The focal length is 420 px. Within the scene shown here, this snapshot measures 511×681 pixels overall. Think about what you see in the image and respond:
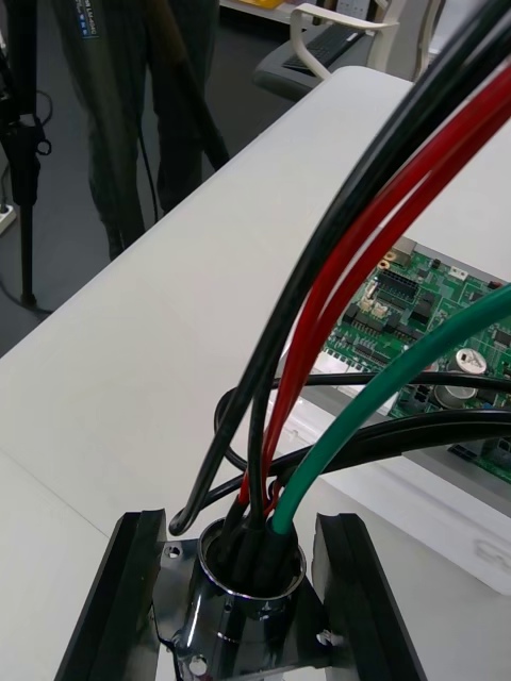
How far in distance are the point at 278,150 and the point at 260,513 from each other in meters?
0.658

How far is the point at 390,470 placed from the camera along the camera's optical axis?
0.265 metres

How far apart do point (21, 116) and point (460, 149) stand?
80.4 cm

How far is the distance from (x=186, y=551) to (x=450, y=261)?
0.280m

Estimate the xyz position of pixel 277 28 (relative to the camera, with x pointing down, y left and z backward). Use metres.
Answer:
(-2.028, -0.165, -2.689)

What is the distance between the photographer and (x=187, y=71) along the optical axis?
77.5 centimetres

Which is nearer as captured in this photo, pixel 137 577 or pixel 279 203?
pixel 137 577

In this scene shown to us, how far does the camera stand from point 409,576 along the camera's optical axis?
1.053 feet

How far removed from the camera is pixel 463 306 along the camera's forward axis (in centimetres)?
28.7

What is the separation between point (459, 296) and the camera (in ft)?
0.951

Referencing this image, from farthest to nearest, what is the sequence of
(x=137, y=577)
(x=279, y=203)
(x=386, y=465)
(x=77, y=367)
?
(x=279, y=203)
(x=77, y=367)
(x=386, y=465)
(x=137, y=577)

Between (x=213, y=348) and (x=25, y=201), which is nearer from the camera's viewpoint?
(x=213, y=348)

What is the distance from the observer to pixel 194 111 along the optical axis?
0.844 m

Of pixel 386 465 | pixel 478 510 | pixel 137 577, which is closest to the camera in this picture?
pixel 137 577

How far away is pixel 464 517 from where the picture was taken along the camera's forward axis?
0.249 m

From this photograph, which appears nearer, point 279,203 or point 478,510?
point 478,510

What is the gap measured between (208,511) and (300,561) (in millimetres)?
266

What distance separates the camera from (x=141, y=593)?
0.074 metres

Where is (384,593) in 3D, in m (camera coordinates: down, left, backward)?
(0.047, -0.024, -0.076)

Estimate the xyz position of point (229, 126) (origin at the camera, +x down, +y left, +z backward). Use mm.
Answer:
(-1022, 108, -1991)

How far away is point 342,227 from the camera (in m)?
0.060

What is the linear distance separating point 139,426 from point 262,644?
0.318m

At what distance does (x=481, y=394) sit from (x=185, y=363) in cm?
27.4
